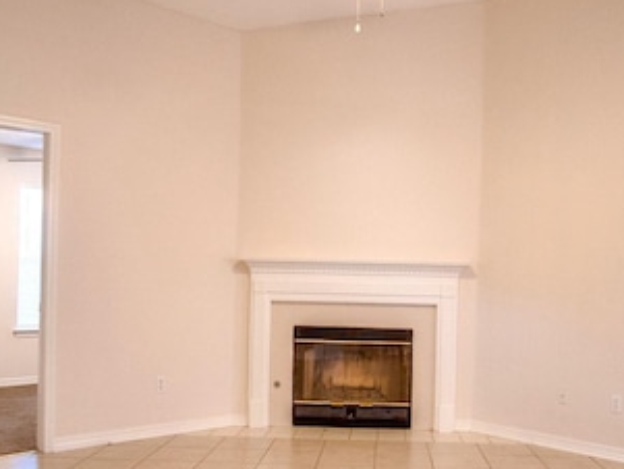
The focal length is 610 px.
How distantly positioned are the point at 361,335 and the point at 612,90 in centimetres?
256

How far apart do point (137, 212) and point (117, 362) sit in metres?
1.09

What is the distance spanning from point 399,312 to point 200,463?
190cm

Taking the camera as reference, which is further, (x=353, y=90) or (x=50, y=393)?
(x=353, y=90)

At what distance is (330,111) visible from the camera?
503 centimetres

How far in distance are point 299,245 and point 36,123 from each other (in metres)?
2.02

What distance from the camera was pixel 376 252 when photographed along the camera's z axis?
491 centimetres

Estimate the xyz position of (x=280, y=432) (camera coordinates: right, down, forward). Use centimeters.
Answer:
(-23, 156, 470)

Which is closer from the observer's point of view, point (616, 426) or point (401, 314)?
point (616, 426)

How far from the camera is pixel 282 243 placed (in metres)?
5.03

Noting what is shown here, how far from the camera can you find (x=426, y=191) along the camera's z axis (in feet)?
16.0

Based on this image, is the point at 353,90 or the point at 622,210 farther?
the point at 353,90

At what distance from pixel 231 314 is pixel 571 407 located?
272cm

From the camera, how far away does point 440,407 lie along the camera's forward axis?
15.4ft

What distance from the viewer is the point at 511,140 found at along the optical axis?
462 cm

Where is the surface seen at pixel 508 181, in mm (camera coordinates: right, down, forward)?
(1527, -398, 4609)

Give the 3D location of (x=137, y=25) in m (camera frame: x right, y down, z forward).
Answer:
(-1.23, -1.48, 4.71)

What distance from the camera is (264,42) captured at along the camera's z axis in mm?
5148

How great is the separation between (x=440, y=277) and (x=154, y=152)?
7.76 ft

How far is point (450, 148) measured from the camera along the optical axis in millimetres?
4856

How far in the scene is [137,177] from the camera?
15.2ft
